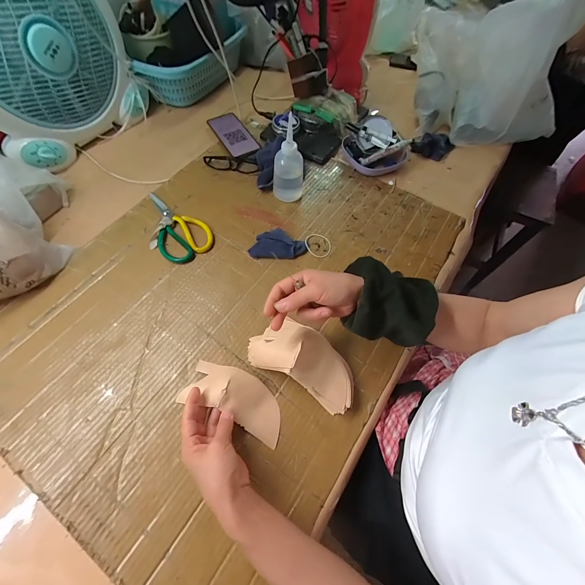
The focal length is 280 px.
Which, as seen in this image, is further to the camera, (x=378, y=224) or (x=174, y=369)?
(x=378, y=224)

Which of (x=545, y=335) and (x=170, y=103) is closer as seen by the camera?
(x=545, y=335)

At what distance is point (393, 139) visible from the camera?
640 millimetres

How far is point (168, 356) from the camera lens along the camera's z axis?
18.09 inches

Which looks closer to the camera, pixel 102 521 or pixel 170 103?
pixel 102 521

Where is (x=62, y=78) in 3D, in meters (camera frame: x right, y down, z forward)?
(-0.459, -0.427, 0.565)

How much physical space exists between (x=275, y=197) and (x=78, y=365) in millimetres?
476

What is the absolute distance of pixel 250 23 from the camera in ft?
2.831

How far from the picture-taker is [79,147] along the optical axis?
2.217ft

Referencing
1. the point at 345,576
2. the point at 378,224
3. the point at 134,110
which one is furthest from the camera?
the point at 134,110

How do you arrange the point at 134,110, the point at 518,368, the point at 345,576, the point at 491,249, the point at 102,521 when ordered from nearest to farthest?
1. the point at 518,368
2. the point at 345,576
3. the point at 102,521
4. the point at 134,110
5. the point at 491,249

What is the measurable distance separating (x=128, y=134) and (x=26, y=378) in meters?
0.589

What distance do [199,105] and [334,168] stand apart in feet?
1.359

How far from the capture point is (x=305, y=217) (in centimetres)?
60.9

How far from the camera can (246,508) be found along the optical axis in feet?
1.039

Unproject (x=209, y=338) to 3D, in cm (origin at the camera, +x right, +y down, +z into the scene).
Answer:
(-14.0, 7.7, 47.6)

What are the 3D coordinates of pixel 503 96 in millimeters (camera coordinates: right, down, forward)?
(509, -473, 682)

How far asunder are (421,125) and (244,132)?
1.537 ft

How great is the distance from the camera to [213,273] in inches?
20.98

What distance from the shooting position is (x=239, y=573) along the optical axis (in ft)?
1.129

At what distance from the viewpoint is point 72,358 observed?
0.453 m

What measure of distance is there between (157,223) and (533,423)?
0.637 metres

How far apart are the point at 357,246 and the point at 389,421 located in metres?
0.328
